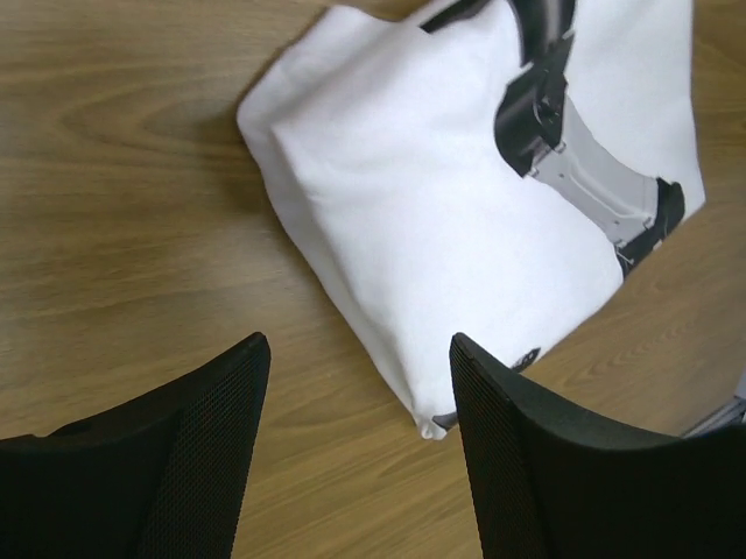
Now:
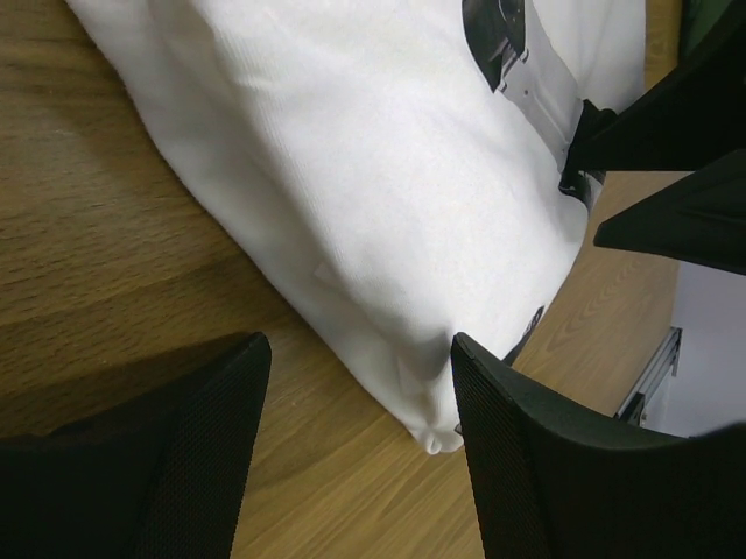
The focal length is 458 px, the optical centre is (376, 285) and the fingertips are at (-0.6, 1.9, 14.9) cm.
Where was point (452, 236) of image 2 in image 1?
[452, 286]
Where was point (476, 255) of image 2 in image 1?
[470, 300]
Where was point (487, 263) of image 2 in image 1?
[480, 308]
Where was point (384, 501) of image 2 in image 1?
[384, 465]
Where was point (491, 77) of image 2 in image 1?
[519, 167]
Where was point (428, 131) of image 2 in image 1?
[445, 212]
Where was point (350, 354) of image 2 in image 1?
[373, 350]
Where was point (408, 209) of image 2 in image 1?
[412, 264]
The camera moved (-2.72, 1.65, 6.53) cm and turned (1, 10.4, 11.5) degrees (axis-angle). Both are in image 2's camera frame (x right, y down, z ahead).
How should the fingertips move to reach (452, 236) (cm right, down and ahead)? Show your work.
Match in image 1: (452, 286)
Lens distortion: small
Without the rotation = (452, 286) rotated by (-1, -10.4, -11.5) degrees = (368, 287)
Disparity in x = 368 − 452 = -84 px
Pixels from centre = 368 − 376 = -8 px
Depth = (focal length × move right − pixels from centre × move ahead) / disparity = (458 × (-2.72) − (-8) × 6.53) / (-84) = (-1245.76 − (-52.24)) / (-84) = -1193.52 / (-84) = 14.2 cm
Right of the camera = (x − centre x) × depth / focal length = (452 − 376) × 14.2 / 458 = 2.4 cm
Down from the camera = (y − centre y) × depth / focal length = (236 − 285) × 14.2 / 458 = -1.5 cm
Offset = (right, down, depth) − fingertips = (2.4, -1.5, 14.2) − (-0.6, 1.9, 14.9) = (3.0, -3.4, -0.7) cm
Is that point where the fingertips would close? no
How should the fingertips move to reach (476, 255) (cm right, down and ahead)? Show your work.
Match in image 1: (470, 300)
Lens distortion: small
Without the rotation = (470, 300) rotated by (-1, -10.4, -11.5) degrees = (388, 297)
Disparity in x = 388 − 476 = -88 px
Pixels from centre = 388 − 376 = 12 px
Depth = (focal length × move right − pixels from centre × move ahead) / disparity = (458 × (-2.72) − 12 × 6.53) / (-88) = (-1245.76 − 78.36) / (-88) = -1324.12 / (-88) = 15.0 cm
Right of the camera = (x − centre x) × depth / focal length = (476 − 376) × 15.0 / 458 = 3.3 cm
Down from the camera = (y − centre y) × depth / focal length = (255 − 285) × 15.0 / 458 = -1.0 cm
Offset = (right, down, depth) − fingertips = (3.3, -1.0, 15.0) − (-0.6, 1.9, 14.9) = (3.9, -2.9, 0.1) cm
Is that point where the fingertips would close? no
